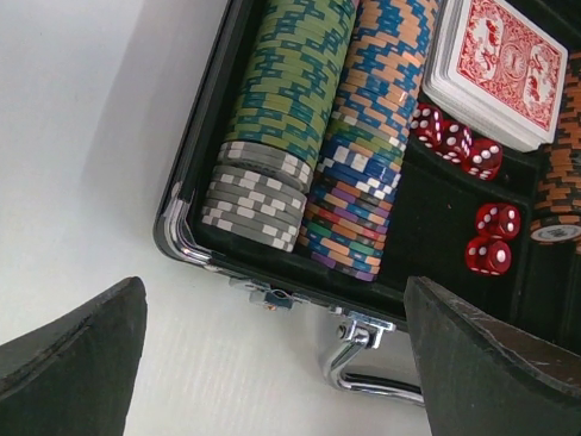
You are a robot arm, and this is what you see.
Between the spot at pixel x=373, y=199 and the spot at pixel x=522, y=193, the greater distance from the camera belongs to the spot at pixel x=522, y=193.
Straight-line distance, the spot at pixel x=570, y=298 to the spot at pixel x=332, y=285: eight inches.
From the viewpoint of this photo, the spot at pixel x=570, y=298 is thirteen inches away.
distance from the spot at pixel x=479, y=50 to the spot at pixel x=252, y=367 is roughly eight inches
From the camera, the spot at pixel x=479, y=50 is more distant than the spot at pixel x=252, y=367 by two inches.
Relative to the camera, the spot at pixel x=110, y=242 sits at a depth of eight inches.
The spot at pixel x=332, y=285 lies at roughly eight inches from the camera.
